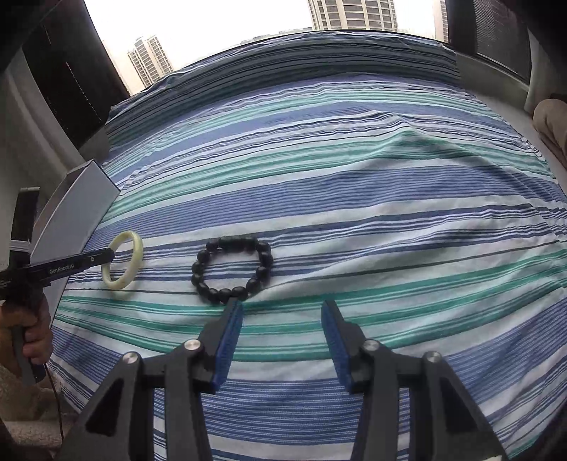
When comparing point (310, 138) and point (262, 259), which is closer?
point (262, 259)

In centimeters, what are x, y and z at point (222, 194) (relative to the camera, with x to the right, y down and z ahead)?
(-7.1, -6.2, 25.7)

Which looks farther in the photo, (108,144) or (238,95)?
(108,144)

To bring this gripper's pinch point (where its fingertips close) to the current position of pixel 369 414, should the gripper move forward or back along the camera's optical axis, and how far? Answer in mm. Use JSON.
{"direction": "back", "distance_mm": 85}

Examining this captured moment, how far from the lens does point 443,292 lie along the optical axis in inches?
5.28

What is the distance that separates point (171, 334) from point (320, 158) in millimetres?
255

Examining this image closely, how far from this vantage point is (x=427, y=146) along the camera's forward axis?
21.4cm

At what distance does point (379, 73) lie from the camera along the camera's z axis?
402 mm

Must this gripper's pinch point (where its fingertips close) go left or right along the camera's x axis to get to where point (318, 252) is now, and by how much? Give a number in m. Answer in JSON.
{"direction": "right", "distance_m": 0.031}

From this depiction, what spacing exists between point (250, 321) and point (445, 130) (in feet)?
1.256

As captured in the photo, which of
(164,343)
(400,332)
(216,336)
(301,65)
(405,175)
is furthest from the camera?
(301,65)

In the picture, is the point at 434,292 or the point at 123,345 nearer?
the point at 434,292

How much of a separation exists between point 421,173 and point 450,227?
79 millimetres

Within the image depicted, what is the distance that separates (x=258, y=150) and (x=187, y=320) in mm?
239

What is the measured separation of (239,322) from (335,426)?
10.1 centimetres

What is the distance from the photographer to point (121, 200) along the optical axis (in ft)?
1.108

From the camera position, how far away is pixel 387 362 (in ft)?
0.212

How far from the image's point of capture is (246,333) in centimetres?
15.9

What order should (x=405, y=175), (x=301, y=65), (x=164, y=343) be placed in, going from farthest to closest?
(x=301, y=65) > (x=405, y=175) > (x=164, y=343)

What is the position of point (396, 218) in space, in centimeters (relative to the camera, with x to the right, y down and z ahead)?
(10.8, -2.4, 18.0)

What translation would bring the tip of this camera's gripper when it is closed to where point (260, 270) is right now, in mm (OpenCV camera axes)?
(-17, -15, 49)

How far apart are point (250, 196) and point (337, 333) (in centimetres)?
18.9

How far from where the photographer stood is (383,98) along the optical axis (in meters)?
0.316

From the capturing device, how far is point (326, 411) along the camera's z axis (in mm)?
113

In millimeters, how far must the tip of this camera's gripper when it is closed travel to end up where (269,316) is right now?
40

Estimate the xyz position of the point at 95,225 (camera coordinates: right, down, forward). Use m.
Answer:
(-0.368, -0.038, 0.317)

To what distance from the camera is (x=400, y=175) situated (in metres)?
0.206
